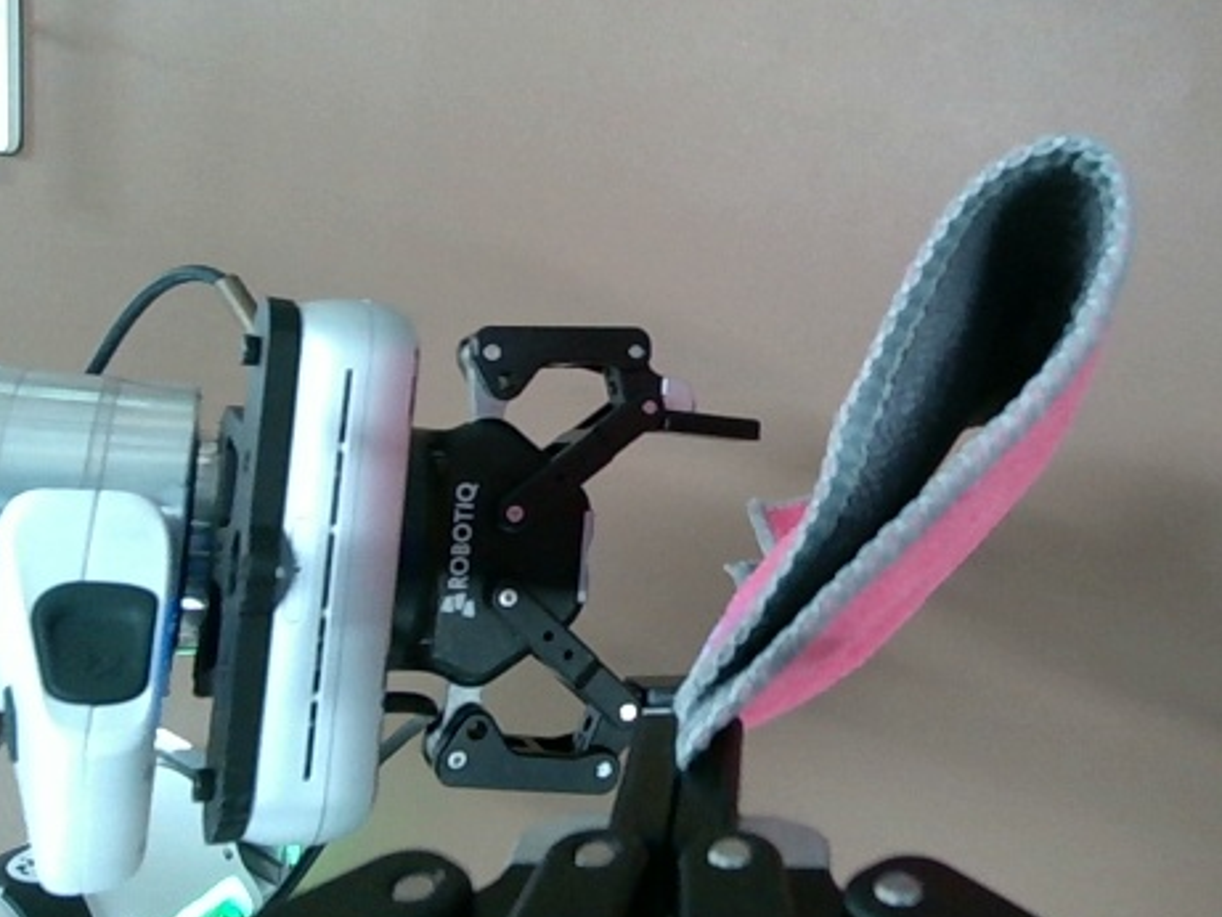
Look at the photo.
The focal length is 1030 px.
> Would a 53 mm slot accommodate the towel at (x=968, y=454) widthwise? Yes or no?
yes
